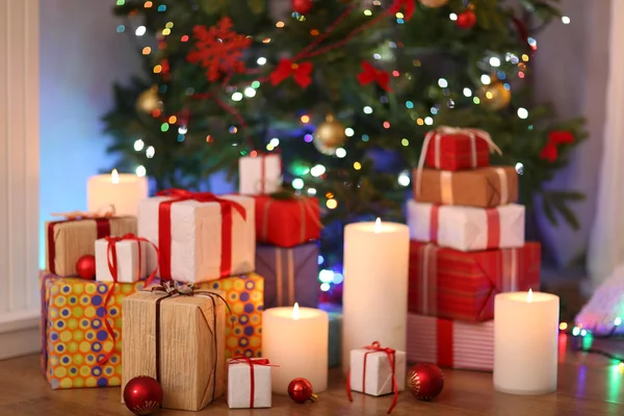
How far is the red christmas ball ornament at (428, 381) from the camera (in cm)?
379.7
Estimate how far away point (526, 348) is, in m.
3.937
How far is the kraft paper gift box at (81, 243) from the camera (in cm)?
406.8
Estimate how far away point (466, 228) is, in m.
4.321
